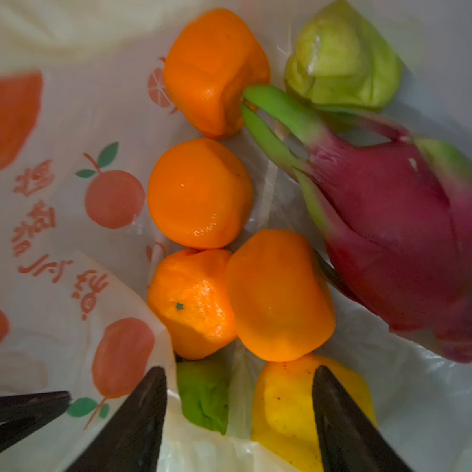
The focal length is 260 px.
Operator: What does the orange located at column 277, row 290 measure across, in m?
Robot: My estimate is 0.059 meters.
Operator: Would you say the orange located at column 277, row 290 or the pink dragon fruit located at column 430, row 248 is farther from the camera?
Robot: It would be the orange.
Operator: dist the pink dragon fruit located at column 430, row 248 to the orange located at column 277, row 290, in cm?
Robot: That's roughly 7.5 centimeters.
